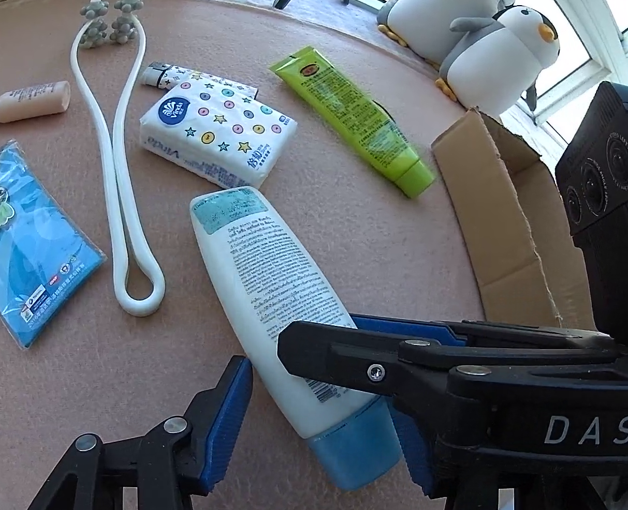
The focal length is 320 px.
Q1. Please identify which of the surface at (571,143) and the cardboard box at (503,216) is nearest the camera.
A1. the surface at (571,143)

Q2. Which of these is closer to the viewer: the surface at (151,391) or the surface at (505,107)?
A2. the surface at (151,391)

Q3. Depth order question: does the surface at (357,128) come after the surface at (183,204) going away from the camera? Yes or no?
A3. yes

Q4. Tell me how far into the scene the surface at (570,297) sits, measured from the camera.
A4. 278 mm

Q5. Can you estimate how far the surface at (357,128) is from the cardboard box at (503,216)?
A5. 131 mm

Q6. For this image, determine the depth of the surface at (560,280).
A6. 292 mm

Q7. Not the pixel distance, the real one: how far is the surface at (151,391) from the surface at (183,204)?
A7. 93 mm

